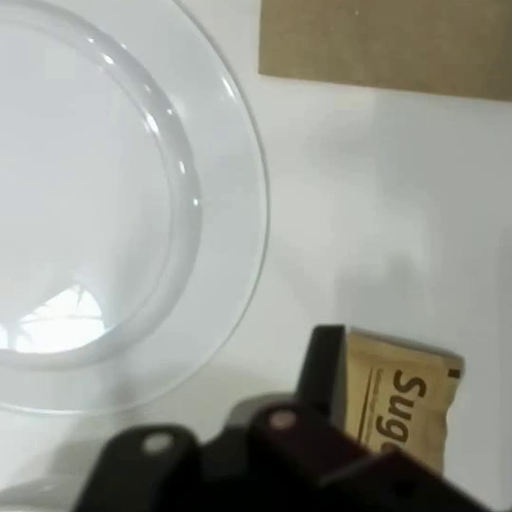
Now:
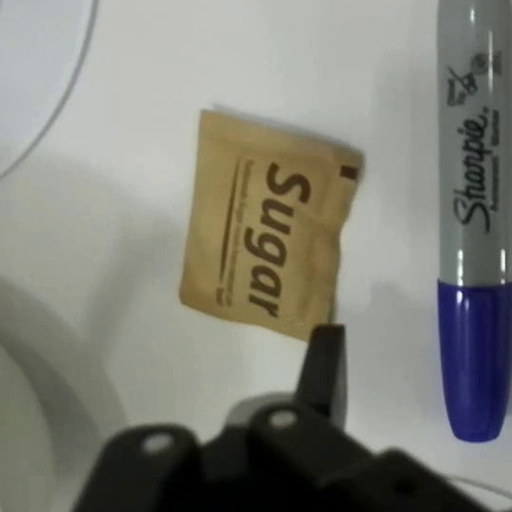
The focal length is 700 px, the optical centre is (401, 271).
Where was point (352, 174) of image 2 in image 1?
[456, 374]
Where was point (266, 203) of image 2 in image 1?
[393, 398]
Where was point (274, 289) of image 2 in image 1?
hidden
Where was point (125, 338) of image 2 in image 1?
hidden
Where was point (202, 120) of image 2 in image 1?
hidden
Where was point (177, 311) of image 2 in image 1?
hidden
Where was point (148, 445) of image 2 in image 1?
on the gripper
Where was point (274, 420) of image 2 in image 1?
on the gripper
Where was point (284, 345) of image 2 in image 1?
hidden
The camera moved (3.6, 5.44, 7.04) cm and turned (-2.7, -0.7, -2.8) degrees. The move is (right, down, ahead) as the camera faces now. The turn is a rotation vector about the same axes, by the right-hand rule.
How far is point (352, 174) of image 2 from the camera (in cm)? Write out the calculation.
In image 1: (456, 374)
Lens distortion: small
With the camera's turn undone = (456, 374) rotated by (2.7, 0.7, 2.8) degrees = (460, 343)
Disparity in y = 343 − 174 = 169 px
Pixels from centre = 343 − 271 = 72 px
Depth = (focal length × move down − pixels from centre × move ahead) / disparity = (700 × 5.44 − 72 × 7.04) / 169 = (3808 − 506.88) / 169 = 3301.12 / 169 = 19.5 cm
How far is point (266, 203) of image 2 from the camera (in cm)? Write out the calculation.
In image 1: (393, 398)
Lens distortion: small
With the camera's turn undone = (393, 398) rotated by (2.7, 0.7, 2.8) degrees = (396, 364)
Disparity in y = 364 − 203 = 161 px
Pixels from centre = 364 − 271 = 93 px
Depth = (focal length × move down − pixels from centre × move ahead) / disparity = (700 × 5.44 − 93 × 7.04) / 161 = (3808 − 654.72) / 161 = 3153.28 / 161 = 19.6 cm
